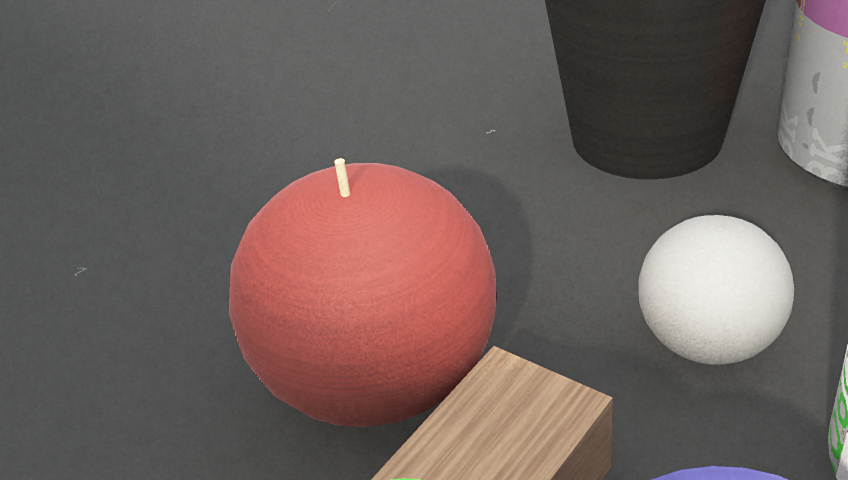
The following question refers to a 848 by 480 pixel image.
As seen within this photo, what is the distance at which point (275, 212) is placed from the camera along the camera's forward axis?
262mm

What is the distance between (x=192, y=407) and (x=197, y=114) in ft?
0.581

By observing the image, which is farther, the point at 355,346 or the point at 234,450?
the point at 234,450

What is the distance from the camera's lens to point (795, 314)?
304mm

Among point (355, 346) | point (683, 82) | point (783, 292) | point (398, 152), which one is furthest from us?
point (398, 152)

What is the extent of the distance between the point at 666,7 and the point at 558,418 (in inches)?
5.55

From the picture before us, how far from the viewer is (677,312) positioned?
27.0 cm

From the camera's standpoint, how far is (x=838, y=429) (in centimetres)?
24.6

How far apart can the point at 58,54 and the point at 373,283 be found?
0.325m

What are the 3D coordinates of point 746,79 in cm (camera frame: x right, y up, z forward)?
(13.5, 6.7, 41.5)

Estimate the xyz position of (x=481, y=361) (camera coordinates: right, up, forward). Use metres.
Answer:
(0.015, -0.032, 0.264)

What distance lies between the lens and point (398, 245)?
247 millimetres

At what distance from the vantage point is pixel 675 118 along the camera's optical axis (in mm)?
345

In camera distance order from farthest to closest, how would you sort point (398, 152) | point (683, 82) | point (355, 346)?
point (398, 152) → point (683, 82) → point (355, 346)

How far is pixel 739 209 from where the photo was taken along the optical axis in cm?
34.7

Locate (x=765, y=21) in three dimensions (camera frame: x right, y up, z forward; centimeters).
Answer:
(15.6, 10.0, 45.3)

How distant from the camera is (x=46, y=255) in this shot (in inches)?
14.44

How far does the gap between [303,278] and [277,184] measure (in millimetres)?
149

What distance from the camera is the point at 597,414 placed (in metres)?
0.245

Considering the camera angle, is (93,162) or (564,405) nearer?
(564,405)

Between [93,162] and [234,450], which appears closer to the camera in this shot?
[234,450]

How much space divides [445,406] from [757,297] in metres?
0.088

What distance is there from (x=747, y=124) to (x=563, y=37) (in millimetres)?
93
